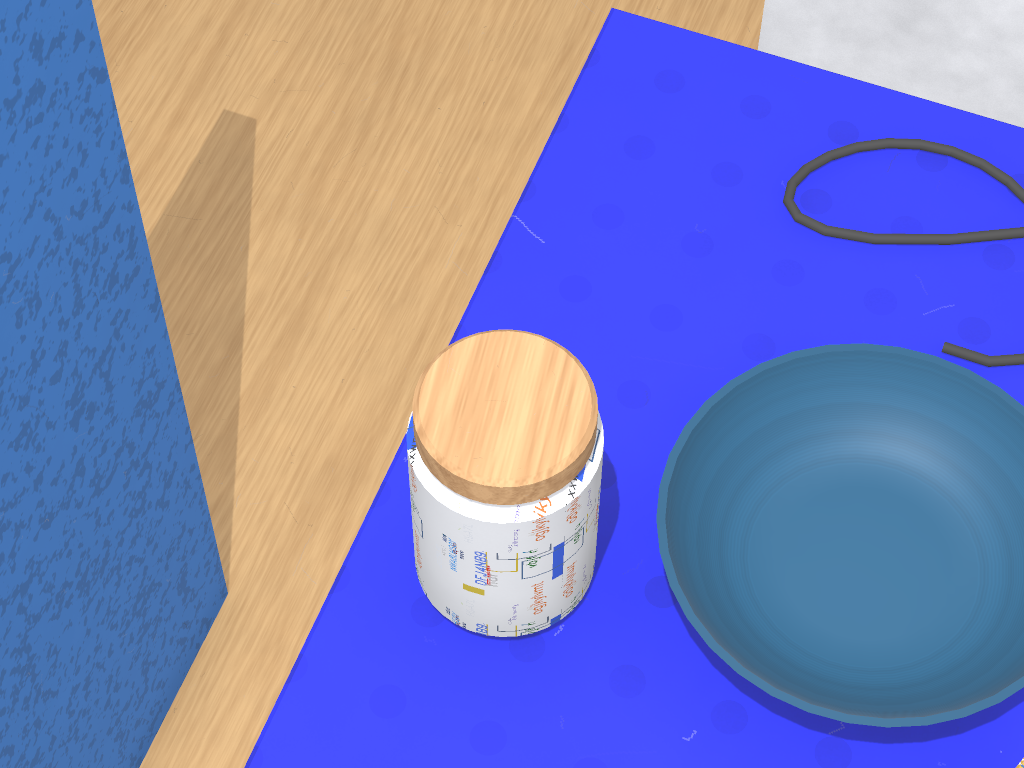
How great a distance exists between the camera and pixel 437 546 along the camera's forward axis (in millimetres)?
713

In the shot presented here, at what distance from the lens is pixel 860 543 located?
771 mm

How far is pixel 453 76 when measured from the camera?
1.842 m

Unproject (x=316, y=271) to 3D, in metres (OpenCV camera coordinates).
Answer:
(-0.153, -0.088, 1.736)

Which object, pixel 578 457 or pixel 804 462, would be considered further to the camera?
pixel 804 462

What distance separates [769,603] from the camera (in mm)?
758

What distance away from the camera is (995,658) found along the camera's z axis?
73.7 centimetres

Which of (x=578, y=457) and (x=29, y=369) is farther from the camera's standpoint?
(x=29, y=369)

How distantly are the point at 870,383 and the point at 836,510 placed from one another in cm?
4.7

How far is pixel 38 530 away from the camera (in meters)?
1.206

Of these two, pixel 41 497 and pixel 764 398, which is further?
pixel 41 497

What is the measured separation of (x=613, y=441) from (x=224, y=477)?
876 mm

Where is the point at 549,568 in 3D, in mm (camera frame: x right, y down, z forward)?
(12, 59, 714)

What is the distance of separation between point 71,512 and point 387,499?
504mm

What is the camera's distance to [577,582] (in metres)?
0.741

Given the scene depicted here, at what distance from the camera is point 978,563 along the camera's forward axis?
0.766 meters

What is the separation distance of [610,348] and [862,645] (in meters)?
0.147
